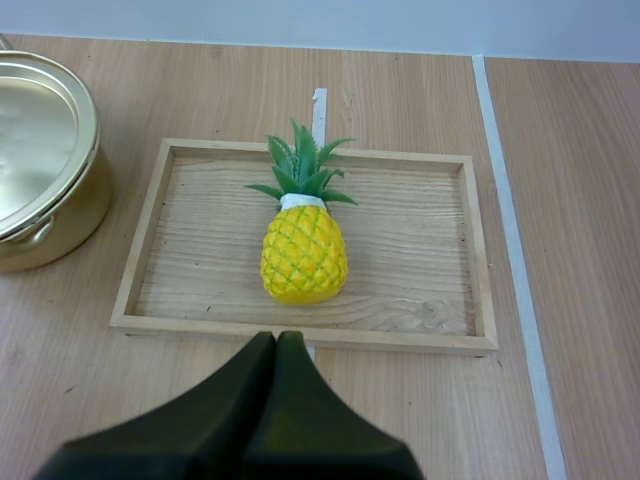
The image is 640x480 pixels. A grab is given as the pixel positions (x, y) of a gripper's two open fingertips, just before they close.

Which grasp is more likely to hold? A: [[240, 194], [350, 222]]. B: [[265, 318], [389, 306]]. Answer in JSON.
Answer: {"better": "A", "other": "slips"}

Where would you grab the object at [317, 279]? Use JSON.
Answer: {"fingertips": [[255, 223], [372, 211]]}

